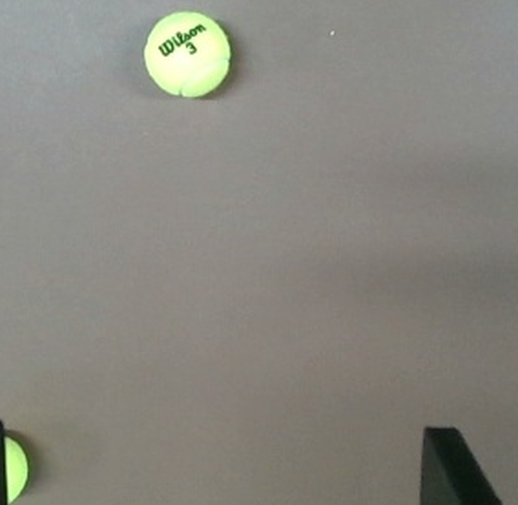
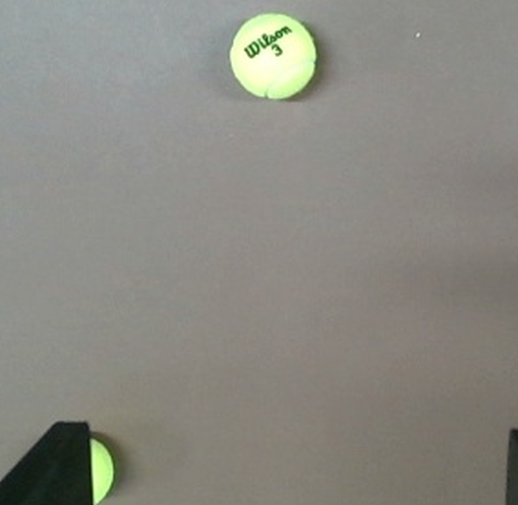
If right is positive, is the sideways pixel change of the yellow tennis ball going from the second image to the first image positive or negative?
negative
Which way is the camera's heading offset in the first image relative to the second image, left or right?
right
